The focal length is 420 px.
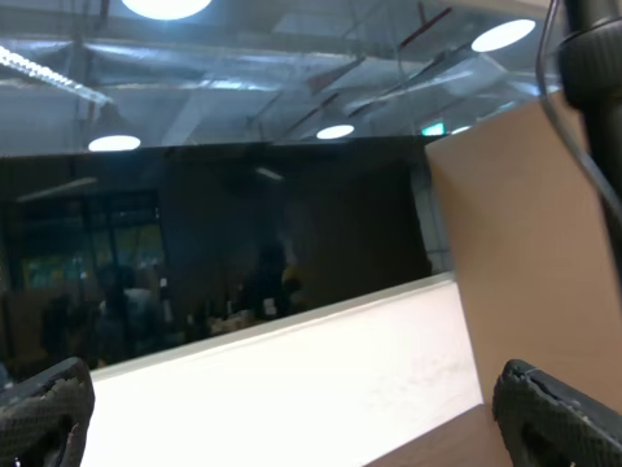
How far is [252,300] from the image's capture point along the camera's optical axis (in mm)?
948

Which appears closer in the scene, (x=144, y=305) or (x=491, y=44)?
(x=144, y=305)

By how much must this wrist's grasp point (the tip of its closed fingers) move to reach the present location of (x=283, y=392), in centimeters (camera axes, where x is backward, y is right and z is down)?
(-82.2, -5.6, 31.4)

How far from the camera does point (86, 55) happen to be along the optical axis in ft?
7.348

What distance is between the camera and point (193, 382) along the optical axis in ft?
2.712

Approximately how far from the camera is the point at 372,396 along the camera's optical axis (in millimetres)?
1035

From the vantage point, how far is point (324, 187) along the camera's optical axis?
1089mm

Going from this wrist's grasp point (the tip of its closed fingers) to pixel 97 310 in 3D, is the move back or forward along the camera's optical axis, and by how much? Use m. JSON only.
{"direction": "forward", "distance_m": 0.689}

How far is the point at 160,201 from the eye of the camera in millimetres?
870

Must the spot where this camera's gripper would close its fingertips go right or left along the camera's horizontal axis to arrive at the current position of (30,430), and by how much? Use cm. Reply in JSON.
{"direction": "left", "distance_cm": 4.5}

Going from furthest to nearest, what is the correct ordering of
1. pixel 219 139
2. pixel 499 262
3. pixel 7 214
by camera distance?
1. pixel 499 262
2. pixel 219 139
3. pixel 7 214

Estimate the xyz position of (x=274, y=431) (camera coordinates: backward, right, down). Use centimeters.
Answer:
(-89.5, -8.0, 42.3)

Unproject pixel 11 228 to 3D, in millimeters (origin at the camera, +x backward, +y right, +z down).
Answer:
(-729, -544, -8)

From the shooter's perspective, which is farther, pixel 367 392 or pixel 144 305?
pixel 367 392

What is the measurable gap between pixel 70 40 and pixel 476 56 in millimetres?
2841

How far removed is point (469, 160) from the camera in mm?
1128

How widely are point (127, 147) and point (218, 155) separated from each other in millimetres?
195

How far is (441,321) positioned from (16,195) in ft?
3.449

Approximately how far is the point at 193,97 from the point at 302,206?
1896 mm

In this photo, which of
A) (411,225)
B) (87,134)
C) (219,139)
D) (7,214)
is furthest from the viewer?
(87,134)

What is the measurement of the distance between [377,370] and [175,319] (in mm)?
512

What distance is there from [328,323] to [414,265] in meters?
0.344

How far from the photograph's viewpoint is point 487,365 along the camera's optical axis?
1180 mm

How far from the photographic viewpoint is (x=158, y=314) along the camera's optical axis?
2.757ft

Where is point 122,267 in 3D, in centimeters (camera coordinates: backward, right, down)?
(-81.7, -37.6, 6.9)

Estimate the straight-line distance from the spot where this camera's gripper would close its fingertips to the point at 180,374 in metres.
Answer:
0.802

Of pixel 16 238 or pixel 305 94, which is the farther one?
pixel 305 94
